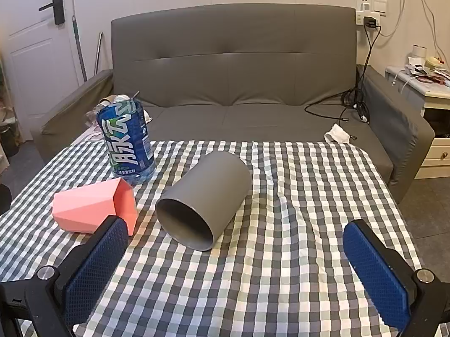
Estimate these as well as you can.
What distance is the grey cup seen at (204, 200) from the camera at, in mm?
Roughly 235 mm.

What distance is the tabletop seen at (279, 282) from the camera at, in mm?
Roughly 218 mm.

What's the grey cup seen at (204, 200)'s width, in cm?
Roughly 6.8 cm.

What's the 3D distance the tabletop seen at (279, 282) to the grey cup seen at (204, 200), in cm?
Roughly 10.7 cm.

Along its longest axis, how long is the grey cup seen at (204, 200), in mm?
Roughly 116 mm.

